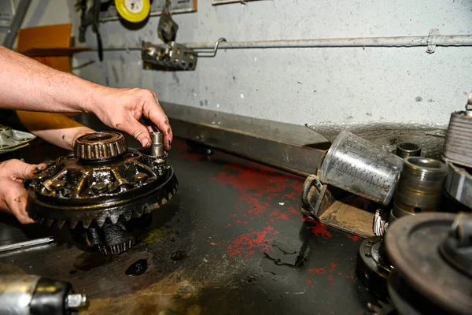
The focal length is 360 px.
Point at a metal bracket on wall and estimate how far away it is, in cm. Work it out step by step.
Location: (175, 55)
Edge pixels: (141, 56), (215, 53)
Span in pixels = sqrt((215 - 141)^2 + (56 - 53)^2) = 74 px
Physical span: about 24.9 cm
Distance from the camera = focal length * physical span / span in pixels = 360 * 24.9 / 74 = 121.1 cm
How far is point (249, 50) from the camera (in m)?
1.111
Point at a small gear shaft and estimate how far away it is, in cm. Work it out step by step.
Location: (100, 146)
Edge pixels: (74, 149), (126, 143)
Span in pixels = sqrt((126 - 74)^2 + (149 - 143)^2) = 52 px
Physical span: about 8.1 cm
Distance from the camera = focal length * physical span / span in pixels = 360 * 8.1 / 52 = 56.1 cm
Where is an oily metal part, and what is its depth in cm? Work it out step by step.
Location: (100, 190)
Edge pixels: (29, 199), (177, 180)
Span in pixels = sqrt((177 - 29)^2 + (199 - 180)^2) = 149 px
Physical span: about 21.9 cm
Distance from the camera = focal length * physical span / span in pixels = 360 * 21.9 / 149 = 52.9 cm
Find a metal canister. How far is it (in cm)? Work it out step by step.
Location: (418, 187)
Edge pixels: (392, 220), (435, 160)
Span in pixels = sqrt((435 - 392)^2 + (220 - 160)^2) = 74 px
Physical span: about 10.2 cm
Distance from the camera = focal length * physical span / span in pixels = 360 * 10.2 / 74 = 49.6 cm
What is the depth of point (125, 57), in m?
1.562
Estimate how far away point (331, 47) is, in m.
0.940
